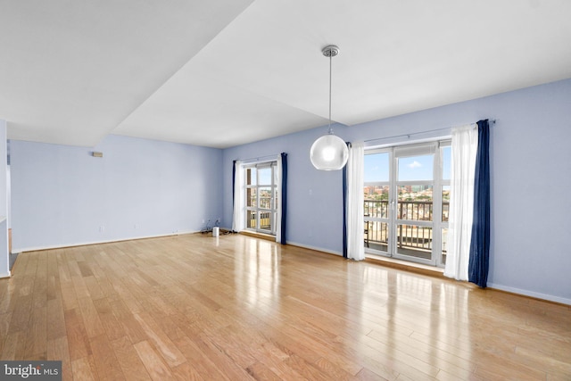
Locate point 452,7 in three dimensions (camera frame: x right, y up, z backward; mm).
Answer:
(1214, 1327, -1798)

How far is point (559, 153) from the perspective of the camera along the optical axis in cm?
304

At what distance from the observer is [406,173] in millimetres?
4656

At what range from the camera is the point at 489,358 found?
200 centimetres

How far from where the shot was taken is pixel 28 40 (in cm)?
184

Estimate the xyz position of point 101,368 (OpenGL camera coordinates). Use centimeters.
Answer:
(-138, -133, -185)

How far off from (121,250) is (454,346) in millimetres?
6160

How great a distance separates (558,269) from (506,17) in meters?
3.04

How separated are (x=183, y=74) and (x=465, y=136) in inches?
159

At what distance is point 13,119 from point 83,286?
2.82m

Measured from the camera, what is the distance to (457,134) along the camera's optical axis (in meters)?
3.77

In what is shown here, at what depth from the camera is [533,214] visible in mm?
3205

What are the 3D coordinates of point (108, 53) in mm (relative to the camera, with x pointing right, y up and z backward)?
(-1447, 1122, -2023)

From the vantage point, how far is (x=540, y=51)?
7.84ft

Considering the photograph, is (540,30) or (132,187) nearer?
(540,30)

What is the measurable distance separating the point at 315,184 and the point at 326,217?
0.82 m

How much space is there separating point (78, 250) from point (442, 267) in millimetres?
7434

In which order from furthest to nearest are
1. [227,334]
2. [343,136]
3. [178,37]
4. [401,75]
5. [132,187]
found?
[132,187] > [343,136] > [401,75] > [227,334] > [178,37]

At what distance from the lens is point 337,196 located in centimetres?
537

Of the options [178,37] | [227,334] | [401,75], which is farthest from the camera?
[401,75]

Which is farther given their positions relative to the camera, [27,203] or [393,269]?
[27,203]

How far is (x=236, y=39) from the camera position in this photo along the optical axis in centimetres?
215

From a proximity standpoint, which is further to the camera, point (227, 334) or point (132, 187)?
point (132, 187)
